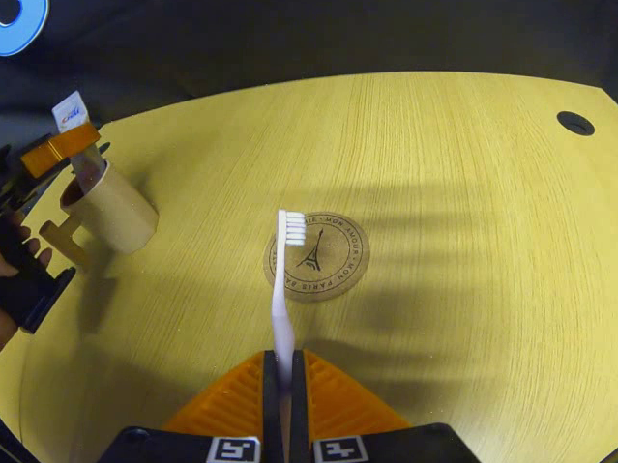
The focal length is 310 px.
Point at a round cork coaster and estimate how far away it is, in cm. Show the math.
Pixel: (328, 265)
Edge pixels: (285, 256), (368, 256)
Size in the image = 368 - 285 = 83 px
True size ~ 6.9 cm
Depth = focal length * true size / size in the image = 310 * 6.9 / 83 = 25.8 cm
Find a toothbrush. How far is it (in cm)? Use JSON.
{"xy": [289, 236], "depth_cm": 17.7}
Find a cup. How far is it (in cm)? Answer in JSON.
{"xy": [112, 209], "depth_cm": 29.2}
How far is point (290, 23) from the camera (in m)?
0.358
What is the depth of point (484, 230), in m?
0.212
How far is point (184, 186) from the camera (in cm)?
38.8
